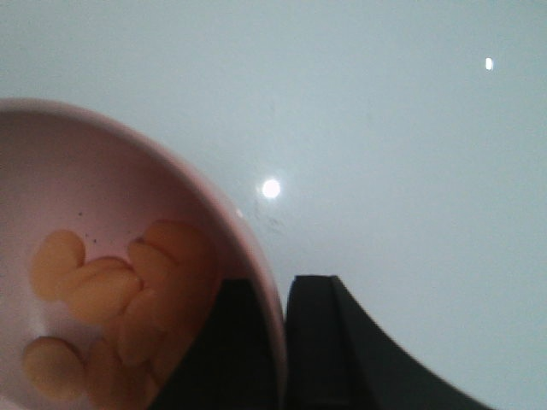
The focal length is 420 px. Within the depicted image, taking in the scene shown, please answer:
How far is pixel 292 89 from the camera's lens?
1.302 feet

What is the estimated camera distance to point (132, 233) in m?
0.147

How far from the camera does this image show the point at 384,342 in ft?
0.271

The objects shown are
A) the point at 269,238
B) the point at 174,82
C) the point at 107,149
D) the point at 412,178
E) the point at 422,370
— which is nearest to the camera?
the point at 422,370

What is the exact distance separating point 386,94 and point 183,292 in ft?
1.066

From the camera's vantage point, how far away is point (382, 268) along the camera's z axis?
321mm

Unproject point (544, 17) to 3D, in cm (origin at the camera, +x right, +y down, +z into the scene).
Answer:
(30.5, -19.8, 47.2)

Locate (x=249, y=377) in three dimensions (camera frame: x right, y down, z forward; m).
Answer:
(-0.004, 0.032, 0.074)

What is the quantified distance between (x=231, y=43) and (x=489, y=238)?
0.293 m

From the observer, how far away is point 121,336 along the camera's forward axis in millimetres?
142

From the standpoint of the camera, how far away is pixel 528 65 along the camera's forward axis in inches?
17.15

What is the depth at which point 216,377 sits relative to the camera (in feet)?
0.245

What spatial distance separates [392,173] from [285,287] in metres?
0.138

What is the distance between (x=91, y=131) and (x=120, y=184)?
0.020m

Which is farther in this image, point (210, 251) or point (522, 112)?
point (522, 112)

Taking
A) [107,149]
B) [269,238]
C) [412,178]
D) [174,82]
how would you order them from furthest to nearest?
[174,82], [412,178], [269,238], [107,149]

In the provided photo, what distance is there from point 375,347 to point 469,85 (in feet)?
1.320

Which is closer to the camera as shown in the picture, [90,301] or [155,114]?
[90,301]

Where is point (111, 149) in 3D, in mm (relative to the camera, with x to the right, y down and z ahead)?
(-51, -15, 134)

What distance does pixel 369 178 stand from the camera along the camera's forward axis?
0.357 meters

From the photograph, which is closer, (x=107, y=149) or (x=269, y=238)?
(x=107, y=149)

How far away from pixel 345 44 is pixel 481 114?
0.484 feet

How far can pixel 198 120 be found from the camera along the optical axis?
37.1 cm
